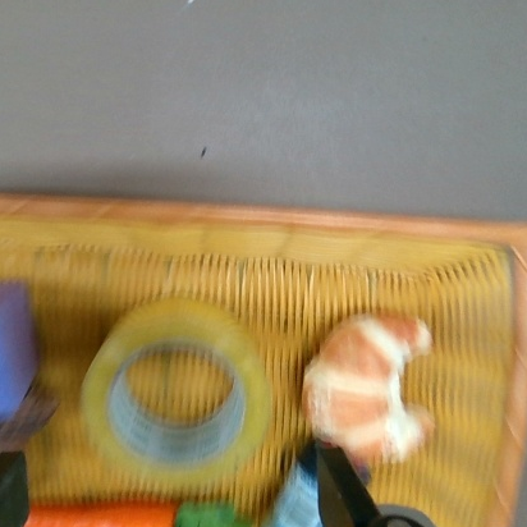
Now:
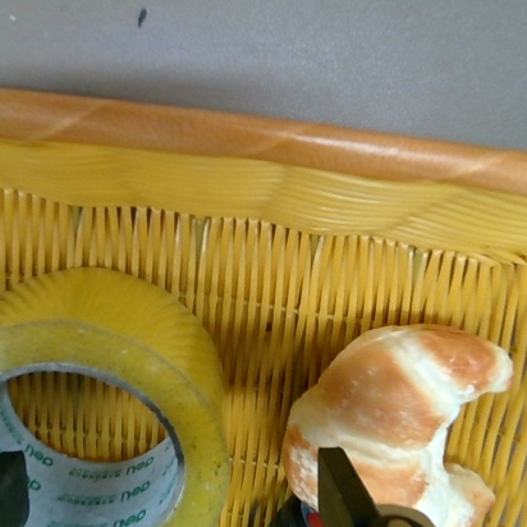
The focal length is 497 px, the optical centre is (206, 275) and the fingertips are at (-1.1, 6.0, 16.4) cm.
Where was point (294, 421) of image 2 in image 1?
[308, 376]
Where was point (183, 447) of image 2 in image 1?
[244, 388]
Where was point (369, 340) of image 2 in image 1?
[347, 323]
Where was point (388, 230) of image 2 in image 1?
[350, 259]
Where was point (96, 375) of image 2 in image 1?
[191, 350]
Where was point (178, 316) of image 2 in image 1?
[232, 318]
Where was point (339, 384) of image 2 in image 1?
[332, 349]
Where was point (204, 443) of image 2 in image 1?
[255, 385]
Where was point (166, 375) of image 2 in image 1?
[233, 346]
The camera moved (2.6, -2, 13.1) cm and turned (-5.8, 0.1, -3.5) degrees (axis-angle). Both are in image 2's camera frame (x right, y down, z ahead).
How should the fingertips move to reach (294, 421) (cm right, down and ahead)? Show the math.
In image 1: (308, 376)
Lens distortion: small
Corrected for the turn = (308, 376) rotated by (5.8, -0.1, 3.5) degrees = (301, 330)
Parallax in y = 330 − 421 = -91 px
Pixels from centre = 330 − 275 = 55 px
Depth = (focal length × move down − pixels from centre × move ahead) / parallax = (497 × (-2) − 55 × 13.1) / (-91) = (-994 − 720.5) / (-91) = -1714.5 / (-91) = 18.8 cm
Right of the camera = (x − centre x) × depth / focal length = (294 − 206) × 18.8 / 497 = 3.3 cm
Down from the camera = (y − centre y) × depth / focal length = (421 − 275) × 18.8 / 497 = 5.5 cm
From the fingertips = (right, down, depth) − fingertips = (3.3, 5.5, 18.8) − (-1.1, 6.0, 16.4) = (4.4, -0.5, 2.4) cm
Between the fingers? no
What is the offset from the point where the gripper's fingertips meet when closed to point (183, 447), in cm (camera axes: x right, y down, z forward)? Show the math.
In image 1: (244, 388)
Lens distortion: small
Corrected for the turn = (244, 388) rotated by (5.8, -0.1, 3.5) degrees = (237, 338)
Parallax in y = 338 − 447 = -109 px
Pixels from centre = 338 − 275 = 63 px
Depth = (focal length × move down − pixels from centre × move ahead) / parallax = (497 × (-2) − 63 × 13.1) / (-109) = (-994 − 825.3) / (-109) = -1819.3 / (-109) = 16.7 cm
Right of the camera = (x − centre x) × depth / focal length = (183 − 206) × 16.7 / 497 = -0.8 cm
Down from the camera = (y − centre y) × depth / focal length = (447 − 275) × 16.7 / 497 = 5.8 cm
From the fingertips = (right, down, depth) − fingertips = (-0.8, 5.8, 16.7) − (-1.1, 6.0, 16.4) = (0.3, -0.2, 0.3) cm
Between the fingers? yes
